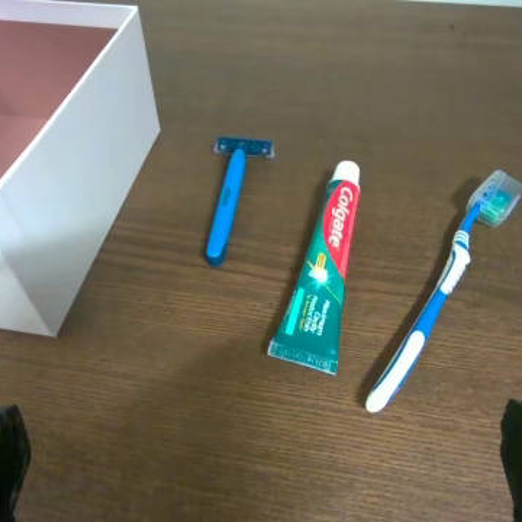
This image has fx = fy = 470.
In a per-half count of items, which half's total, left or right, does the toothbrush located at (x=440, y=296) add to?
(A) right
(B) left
(A)
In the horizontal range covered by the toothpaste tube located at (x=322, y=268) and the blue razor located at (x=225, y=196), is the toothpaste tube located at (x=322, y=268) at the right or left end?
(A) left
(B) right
(B)
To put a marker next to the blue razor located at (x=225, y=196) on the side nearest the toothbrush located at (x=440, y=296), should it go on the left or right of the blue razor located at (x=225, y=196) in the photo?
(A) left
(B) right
(B)
